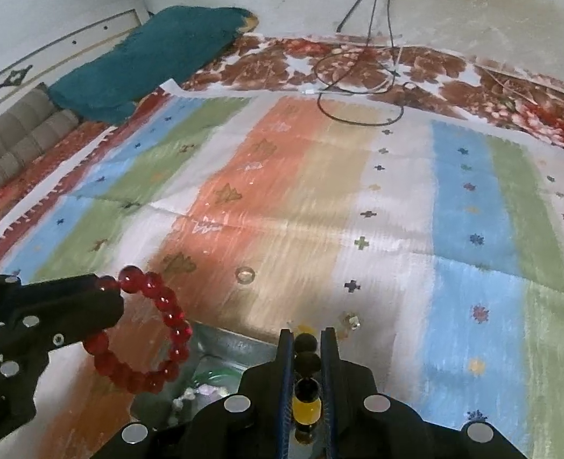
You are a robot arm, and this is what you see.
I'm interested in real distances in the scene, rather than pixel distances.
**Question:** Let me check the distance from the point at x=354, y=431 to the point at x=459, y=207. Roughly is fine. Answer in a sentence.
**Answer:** The distance separating the point at x=354, y=431 and the point at x=459, y=207 is roughly 41 centimetres.

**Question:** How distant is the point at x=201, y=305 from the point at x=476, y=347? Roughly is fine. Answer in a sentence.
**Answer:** The Euclidean distance from the point at x=476, y=347 to the point at x=201, y=305 measures 28 centimetres.

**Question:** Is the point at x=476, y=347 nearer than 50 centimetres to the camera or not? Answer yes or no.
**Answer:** Yes

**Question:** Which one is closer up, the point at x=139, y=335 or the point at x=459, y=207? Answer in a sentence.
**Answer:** Of the point at x=139, y=335 and the point at x=459, y=207, the camera is closer to the point at x=139, y=335.

